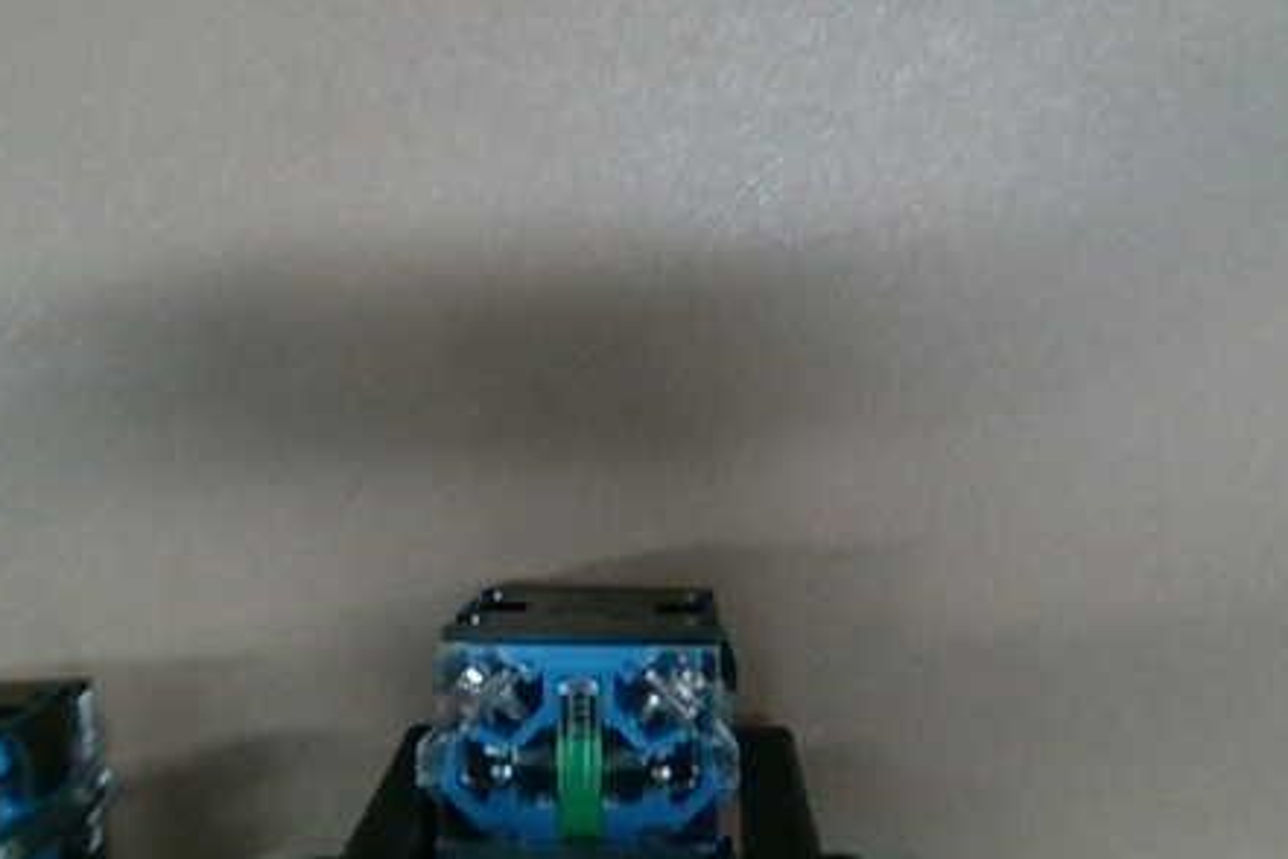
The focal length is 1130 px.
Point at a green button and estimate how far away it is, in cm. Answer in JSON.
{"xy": [576, 764], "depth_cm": 13.1}
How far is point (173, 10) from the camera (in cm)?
15.0
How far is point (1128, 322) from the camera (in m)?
0.155
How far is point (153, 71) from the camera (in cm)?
15.1
